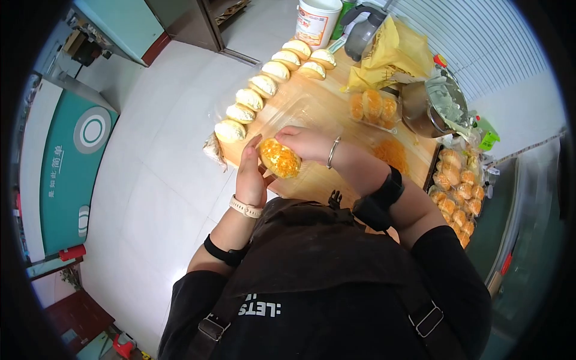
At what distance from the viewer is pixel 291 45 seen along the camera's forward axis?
50.7 centimetres

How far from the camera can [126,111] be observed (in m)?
1.021

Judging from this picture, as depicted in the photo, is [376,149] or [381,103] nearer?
[381,103]

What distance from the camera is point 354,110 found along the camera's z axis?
0.512m

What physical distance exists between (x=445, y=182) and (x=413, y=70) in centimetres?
45.2

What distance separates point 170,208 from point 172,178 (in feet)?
0.855

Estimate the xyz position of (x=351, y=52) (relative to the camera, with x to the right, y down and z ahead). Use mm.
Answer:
(215, -452, 530)

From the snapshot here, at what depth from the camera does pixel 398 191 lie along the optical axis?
25.7 centimetres

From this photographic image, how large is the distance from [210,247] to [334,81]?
0.607 metres

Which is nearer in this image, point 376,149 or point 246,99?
point 246,99

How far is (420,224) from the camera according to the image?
0.245 meters

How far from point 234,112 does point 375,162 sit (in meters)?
0.406

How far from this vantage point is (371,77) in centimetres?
45.8

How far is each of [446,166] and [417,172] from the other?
131 mm

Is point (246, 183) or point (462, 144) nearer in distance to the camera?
point (246, 183)

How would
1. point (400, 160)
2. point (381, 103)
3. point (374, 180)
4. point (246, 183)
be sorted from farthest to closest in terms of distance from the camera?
1. point (400, 160)
2. point (381, 103)
3. point (246, 183)
4. point (374, 180)

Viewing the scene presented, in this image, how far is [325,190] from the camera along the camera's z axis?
1.762 feet

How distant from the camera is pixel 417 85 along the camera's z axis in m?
0.411

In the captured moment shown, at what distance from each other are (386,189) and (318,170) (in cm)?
31.2

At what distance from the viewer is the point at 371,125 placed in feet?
1.796

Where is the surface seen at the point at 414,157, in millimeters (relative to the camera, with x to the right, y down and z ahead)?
(452, -76, 568)

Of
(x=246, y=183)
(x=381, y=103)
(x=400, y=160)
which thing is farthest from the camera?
(x=400, y=160)

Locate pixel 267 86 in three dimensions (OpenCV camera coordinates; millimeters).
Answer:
(-73, -273, 503)
